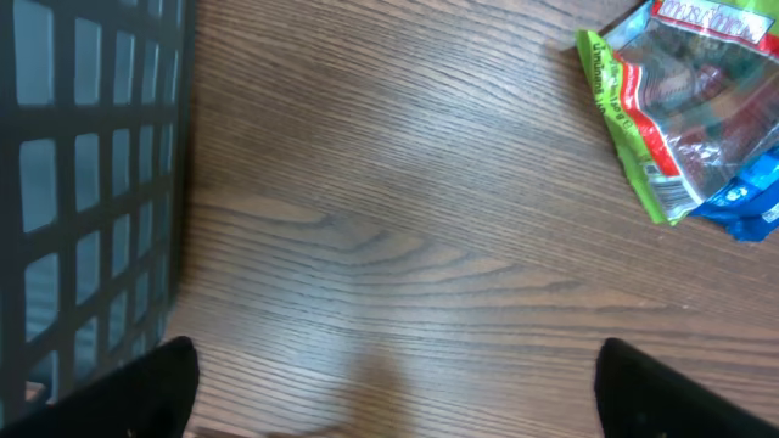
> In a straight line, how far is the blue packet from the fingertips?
26.7 centimeters from the fingertips.
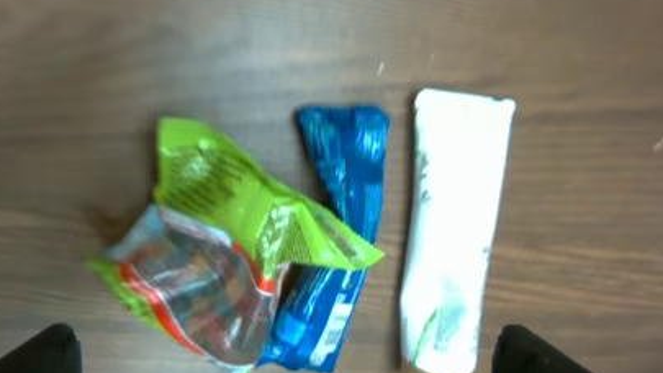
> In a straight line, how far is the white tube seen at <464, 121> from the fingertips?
30.6 centimeters from the fingertips.
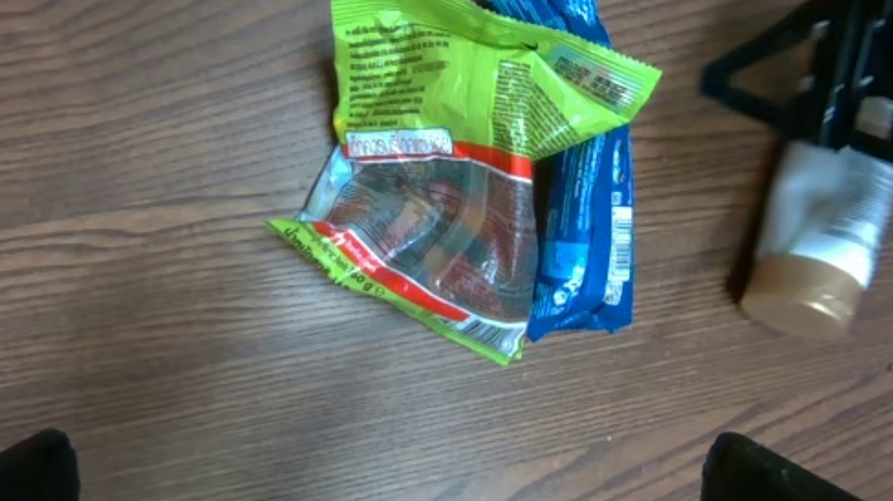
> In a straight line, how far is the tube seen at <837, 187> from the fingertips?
32.2 centimeters from the fingertips.
